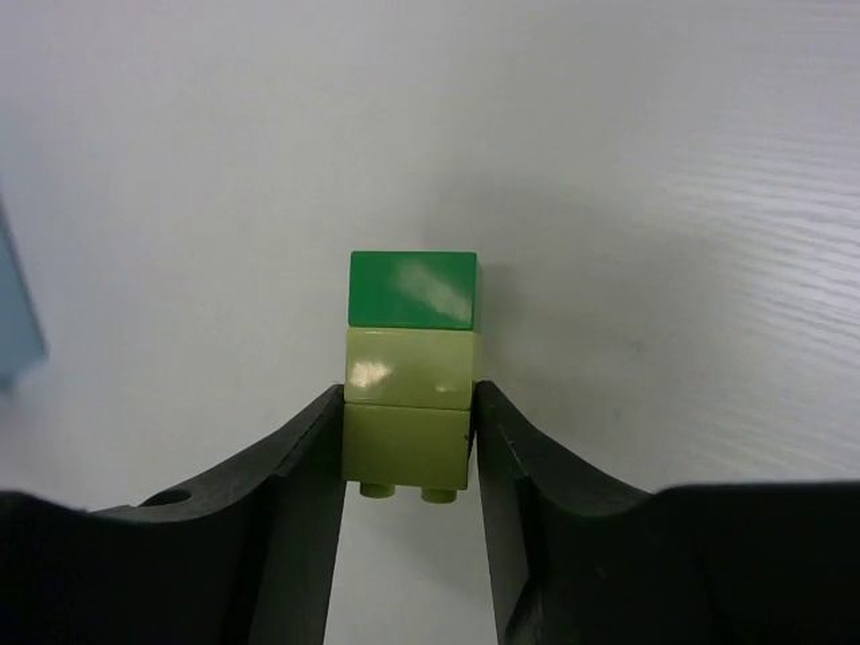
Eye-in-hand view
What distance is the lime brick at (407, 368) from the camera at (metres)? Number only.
0.131
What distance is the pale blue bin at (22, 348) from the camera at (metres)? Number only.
0.289
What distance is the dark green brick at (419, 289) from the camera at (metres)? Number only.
0.132
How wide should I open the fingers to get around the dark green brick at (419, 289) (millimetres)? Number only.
19
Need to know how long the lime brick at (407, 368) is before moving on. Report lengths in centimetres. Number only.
3.2
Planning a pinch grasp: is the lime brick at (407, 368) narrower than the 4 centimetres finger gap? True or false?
true
